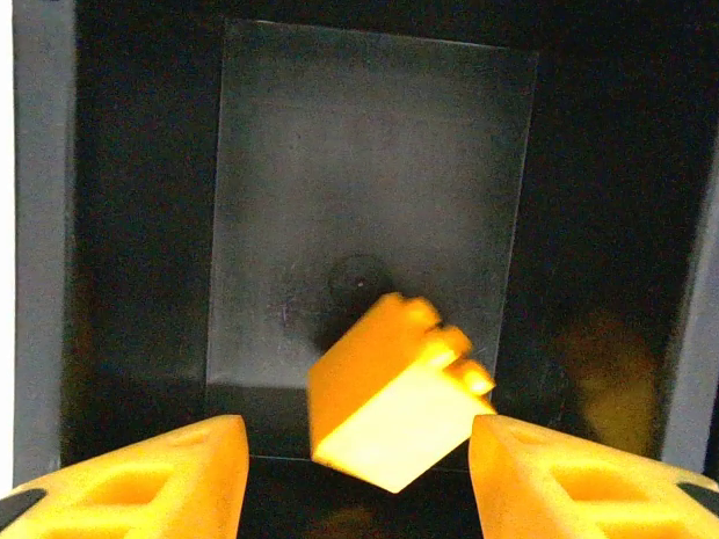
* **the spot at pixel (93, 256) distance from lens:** 9 cm
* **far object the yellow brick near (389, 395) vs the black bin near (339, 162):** the black bin
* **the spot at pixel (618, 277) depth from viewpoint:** 10 cm
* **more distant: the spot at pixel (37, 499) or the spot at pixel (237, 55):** the spot at pixel (237, 55)
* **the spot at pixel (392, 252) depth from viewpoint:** 15 cm
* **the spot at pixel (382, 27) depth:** 14 cm
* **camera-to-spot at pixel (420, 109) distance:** 14 cm
